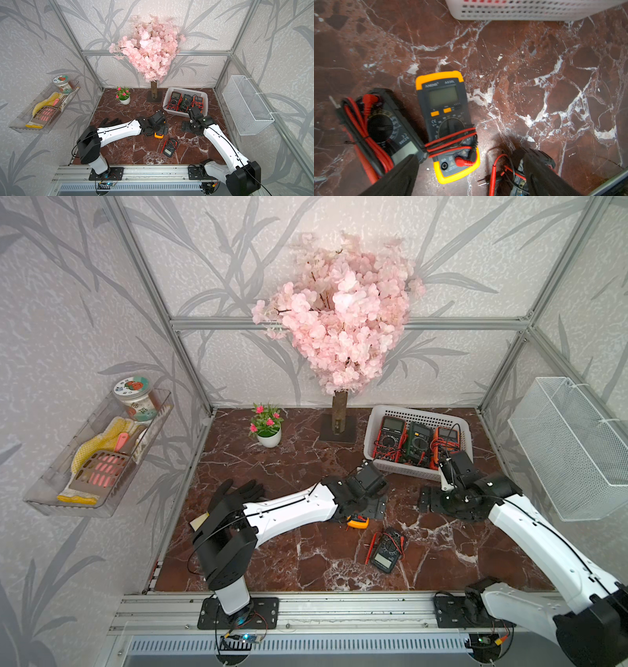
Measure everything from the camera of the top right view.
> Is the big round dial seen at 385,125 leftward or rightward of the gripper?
left
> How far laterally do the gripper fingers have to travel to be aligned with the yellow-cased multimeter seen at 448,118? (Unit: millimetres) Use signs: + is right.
-30
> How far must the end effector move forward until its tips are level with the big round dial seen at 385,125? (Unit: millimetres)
55
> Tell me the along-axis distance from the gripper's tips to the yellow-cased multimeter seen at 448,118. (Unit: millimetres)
62
